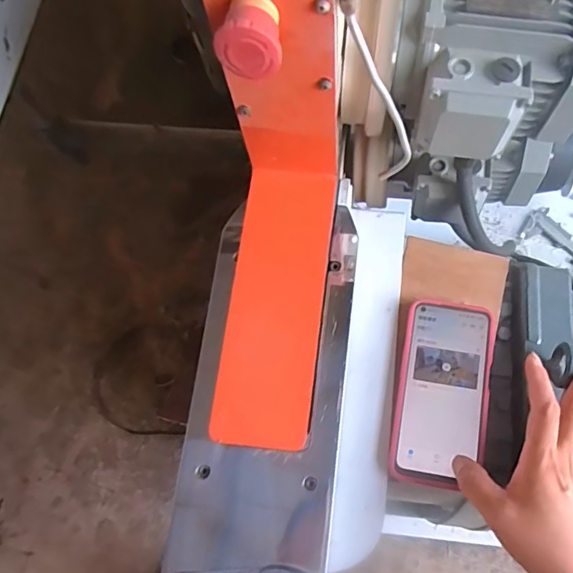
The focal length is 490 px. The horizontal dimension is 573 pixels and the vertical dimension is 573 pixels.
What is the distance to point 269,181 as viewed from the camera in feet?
1.492

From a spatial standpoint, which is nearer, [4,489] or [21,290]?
[4,489]

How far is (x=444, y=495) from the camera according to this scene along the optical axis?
50.0cm

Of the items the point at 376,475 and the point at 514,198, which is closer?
the point at 376,475

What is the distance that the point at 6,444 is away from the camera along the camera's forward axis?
1281 mm

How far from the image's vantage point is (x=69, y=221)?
4.716ft

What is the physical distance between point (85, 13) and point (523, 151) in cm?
156.5

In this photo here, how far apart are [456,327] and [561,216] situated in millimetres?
478

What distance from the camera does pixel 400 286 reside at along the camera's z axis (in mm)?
463

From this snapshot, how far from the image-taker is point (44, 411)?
1.318 m

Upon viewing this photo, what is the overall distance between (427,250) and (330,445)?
21.4 centimetres

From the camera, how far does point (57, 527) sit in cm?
121.3

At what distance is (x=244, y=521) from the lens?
396 mm

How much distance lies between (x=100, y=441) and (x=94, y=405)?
95mm

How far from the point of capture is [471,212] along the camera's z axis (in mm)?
507

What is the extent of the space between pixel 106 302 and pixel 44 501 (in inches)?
20.83

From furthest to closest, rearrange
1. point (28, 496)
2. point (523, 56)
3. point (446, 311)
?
point (28, 496), point (446, 311), point (523, 56)

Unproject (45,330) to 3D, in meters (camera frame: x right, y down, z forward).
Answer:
(-0.641, 0.125, 1.367)

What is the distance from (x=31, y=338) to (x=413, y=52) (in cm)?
127.5

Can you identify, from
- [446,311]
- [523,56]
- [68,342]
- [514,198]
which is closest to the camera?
[523,56]

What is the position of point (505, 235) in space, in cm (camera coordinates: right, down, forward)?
(35.9, -8.2, 77.5)

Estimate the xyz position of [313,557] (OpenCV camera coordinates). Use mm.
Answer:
(23, 221, 379)
